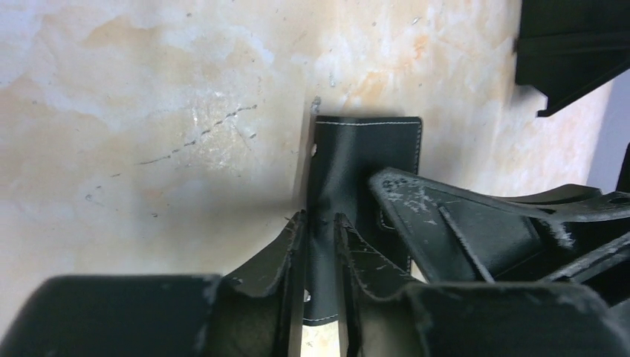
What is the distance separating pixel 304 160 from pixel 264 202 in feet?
0.091

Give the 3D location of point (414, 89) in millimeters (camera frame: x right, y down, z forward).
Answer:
(57, -54, 195)

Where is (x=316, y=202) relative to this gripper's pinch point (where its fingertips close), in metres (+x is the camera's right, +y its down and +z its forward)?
(-0.002, -0.008, 0.009)

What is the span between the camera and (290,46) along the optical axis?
0.137 m

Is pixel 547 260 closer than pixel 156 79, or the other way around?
pixel 156 79

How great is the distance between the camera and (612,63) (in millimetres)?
222

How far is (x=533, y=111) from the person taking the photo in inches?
12.74

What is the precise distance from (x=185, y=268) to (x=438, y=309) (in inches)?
4.68

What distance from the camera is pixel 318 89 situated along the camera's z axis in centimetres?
15.1

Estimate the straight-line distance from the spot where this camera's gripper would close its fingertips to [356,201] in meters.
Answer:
0.028

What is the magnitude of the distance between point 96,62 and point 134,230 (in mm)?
57

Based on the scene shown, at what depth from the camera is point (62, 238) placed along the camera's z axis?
0.329ft

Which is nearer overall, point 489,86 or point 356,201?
point 356,201

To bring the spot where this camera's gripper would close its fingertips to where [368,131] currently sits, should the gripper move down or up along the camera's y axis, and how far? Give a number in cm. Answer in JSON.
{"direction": "up", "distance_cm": 4.3}

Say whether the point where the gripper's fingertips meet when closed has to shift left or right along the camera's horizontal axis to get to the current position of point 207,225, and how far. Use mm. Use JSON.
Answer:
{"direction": "left", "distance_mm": 46}

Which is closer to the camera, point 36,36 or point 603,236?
point 36,36

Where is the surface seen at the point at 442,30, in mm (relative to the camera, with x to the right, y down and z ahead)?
(77, -93, 201)

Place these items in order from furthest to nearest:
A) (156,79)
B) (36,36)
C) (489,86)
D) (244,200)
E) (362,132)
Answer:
1. (489,86)
2. (362,132)
3. (244,200)
4. (156,79)
5. (36,36)

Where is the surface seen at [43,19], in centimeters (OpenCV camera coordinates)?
(-7.6, -4.4, 8.8)

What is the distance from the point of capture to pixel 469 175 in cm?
26.5

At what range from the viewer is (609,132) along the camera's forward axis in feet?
1.748

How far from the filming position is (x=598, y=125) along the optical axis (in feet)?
1.667

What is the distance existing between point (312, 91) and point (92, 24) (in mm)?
84

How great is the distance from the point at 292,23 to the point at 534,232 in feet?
0.477

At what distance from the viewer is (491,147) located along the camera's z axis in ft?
0.921

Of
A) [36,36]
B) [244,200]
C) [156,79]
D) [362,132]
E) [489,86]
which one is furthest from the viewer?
[489,86]
